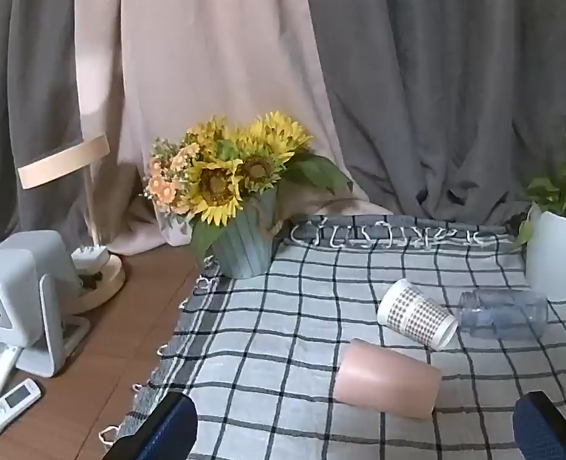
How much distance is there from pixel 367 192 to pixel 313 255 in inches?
7.02

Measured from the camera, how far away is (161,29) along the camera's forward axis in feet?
2.045

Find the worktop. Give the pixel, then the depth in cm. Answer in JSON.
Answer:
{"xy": [109, 356], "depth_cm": 52.8}

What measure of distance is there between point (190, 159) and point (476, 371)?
1.575 feet

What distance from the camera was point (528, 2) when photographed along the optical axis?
496 millimetres

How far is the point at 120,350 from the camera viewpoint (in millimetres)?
539

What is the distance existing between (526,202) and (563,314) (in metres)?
0.275

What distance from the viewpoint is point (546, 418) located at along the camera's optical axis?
2.76 inches

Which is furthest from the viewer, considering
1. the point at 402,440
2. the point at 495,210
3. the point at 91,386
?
the point at 495,210

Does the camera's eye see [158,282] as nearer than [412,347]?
No

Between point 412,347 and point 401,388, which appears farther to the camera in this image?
point 412,347

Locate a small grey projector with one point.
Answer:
(19,293)

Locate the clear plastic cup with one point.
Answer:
(504, 315)

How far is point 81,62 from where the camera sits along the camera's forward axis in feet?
2.188

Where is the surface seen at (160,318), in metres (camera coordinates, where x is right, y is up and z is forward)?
(-0.207, -0.139, 0.605)

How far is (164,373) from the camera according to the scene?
18.83 inches

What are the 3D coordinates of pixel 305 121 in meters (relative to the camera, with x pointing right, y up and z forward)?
(0.037, 0.198, 0.686)

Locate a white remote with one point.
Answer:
(1, 415)

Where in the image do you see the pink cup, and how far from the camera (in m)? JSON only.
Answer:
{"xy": [386, 378], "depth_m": 0.363}

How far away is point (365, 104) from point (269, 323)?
0.410 m

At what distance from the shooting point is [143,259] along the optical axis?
808mm

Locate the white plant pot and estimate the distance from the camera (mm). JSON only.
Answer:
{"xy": [563, 252], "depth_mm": 481}

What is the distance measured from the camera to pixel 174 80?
0.665m
